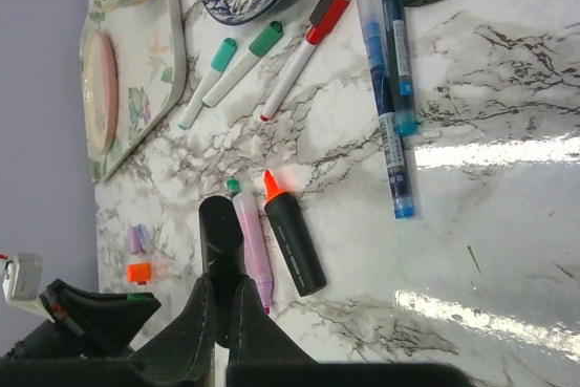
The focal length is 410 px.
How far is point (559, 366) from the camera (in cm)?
16.8
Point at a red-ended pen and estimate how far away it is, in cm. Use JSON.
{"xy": [334, 2], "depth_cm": 24.7}
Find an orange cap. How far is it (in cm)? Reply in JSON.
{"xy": [137, 272], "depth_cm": 59.5}
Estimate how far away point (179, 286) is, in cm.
50.9
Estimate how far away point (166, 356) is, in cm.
8.1
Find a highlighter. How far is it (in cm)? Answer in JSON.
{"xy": [282, 209], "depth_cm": 29.6}
